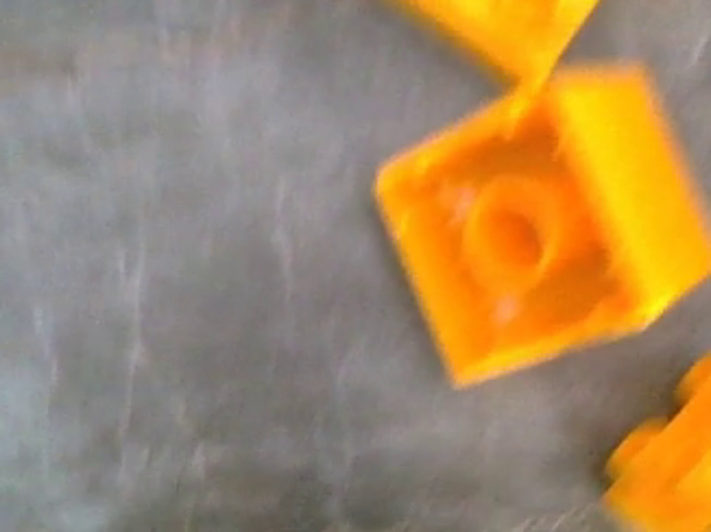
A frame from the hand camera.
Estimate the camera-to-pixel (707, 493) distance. 10.2 cm
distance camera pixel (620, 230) 10.1 cm
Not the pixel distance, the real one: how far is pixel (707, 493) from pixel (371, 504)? 4.8 cm
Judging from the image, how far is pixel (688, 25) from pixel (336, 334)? 7.7 cm
